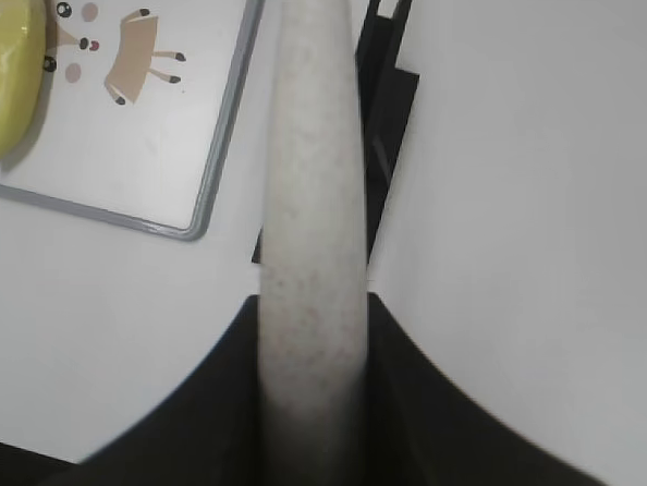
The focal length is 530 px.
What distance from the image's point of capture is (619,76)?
378 mm

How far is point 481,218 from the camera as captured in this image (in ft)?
1.23

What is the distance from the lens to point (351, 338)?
0.09 meters

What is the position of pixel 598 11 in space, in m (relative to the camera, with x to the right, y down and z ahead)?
(0.194, -0.164, 0.377)

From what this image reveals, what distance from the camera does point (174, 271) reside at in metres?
0.36

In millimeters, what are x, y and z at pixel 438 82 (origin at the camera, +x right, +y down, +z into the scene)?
(80, -112, 372)

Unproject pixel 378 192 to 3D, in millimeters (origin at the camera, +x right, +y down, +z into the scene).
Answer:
(38, -35, 366)

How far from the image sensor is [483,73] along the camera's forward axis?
14.70 inches

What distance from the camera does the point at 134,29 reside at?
0.36m

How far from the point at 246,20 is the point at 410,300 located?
0.727ft

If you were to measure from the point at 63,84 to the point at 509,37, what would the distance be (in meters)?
0.31

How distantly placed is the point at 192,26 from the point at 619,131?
0.30 meters

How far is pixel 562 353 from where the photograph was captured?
378mm

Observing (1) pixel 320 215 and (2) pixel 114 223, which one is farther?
(2) pixel 114 223

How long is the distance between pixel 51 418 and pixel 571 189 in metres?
0.39

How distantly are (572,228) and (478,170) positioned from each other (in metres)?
0.08

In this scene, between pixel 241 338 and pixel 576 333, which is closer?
pixel 241 338

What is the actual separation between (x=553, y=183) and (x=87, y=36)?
0.33 m

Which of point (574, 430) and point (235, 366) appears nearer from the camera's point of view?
point (235, 366)

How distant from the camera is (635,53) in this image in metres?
0.38

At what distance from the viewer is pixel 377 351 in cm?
9.4
